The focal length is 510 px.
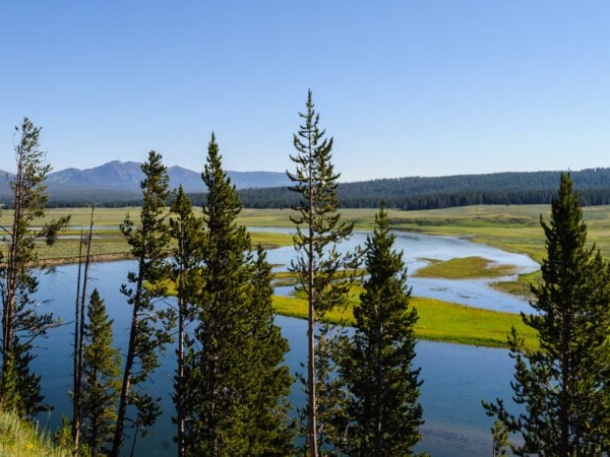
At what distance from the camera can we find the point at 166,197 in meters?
27.4

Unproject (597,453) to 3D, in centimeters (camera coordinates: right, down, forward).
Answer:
(1305, 1012, 2437)

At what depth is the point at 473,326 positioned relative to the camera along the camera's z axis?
2453 inches

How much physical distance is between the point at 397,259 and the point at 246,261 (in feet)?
31.7

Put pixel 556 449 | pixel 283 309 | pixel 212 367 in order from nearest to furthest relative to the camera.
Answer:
pixel 556 449 < pixel 212 367 < pixel 283 309

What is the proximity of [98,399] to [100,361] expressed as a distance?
269cm

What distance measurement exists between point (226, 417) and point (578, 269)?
61.8 feet

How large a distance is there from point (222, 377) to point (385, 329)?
935cm

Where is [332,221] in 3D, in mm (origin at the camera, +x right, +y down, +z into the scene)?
(1279, -308, 24489)

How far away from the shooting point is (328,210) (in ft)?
81.6

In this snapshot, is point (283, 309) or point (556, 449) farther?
point (283, 309)

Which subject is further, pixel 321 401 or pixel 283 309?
pixel 283 309

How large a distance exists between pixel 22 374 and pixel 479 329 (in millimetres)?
47845

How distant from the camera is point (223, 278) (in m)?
29.3

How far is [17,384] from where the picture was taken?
31113 millimetres

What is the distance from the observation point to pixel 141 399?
100 feet

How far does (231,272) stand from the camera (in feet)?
96.8

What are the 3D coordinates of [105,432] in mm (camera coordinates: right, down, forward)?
(-13018, 13290, 32509)

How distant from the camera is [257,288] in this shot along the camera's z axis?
110 feet

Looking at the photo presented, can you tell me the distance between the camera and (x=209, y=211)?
29918 mm

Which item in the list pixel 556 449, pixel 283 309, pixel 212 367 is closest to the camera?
pixel 556 449

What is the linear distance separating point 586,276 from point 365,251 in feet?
31.5

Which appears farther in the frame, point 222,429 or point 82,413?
point 82,413
